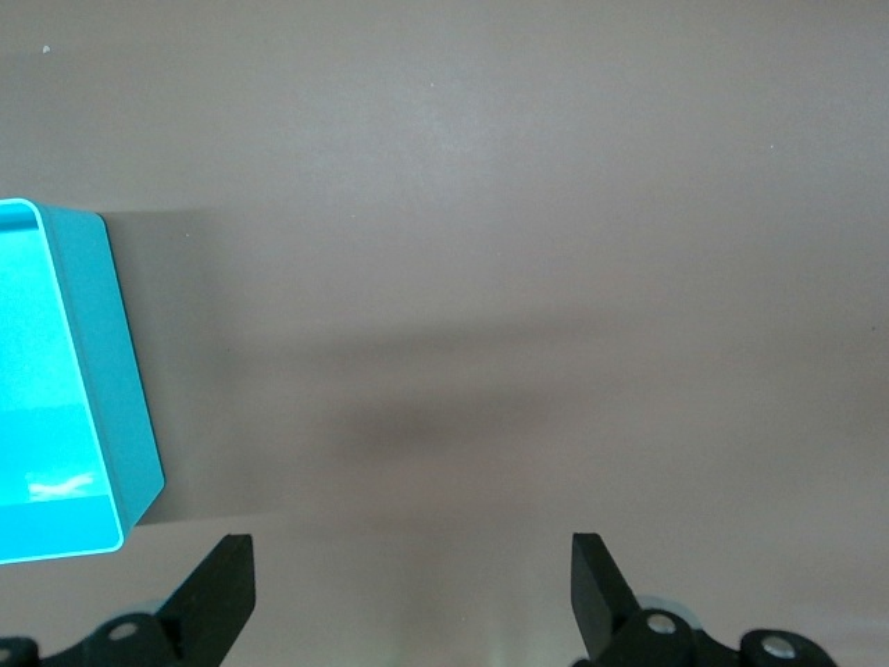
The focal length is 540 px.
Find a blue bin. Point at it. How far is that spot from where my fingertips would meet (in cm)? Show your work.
Where the fingertips would meet: pixel (415, 543), depth ≈ 16.4 cm
Blue bin: pixel (81, 475), depth ≈ 58.6 cm
Ahead = object depth - fingertip depth = 58.6 - 16.4 = 42.2 cm
Right of the fingertips ≈ -39.3 cm
Down from the fingertips ≈ 8.7 cm
Straight-line distance = sqrt(ahead^2 + right^2 + down^2) = sqrt(42.2^2 + (-39.3)^2 + 8.7^2) = 58.3 cm
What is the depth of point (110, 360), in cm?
50.6
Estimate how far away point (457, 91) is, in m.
0.512
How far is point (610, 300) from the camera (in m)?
0.562
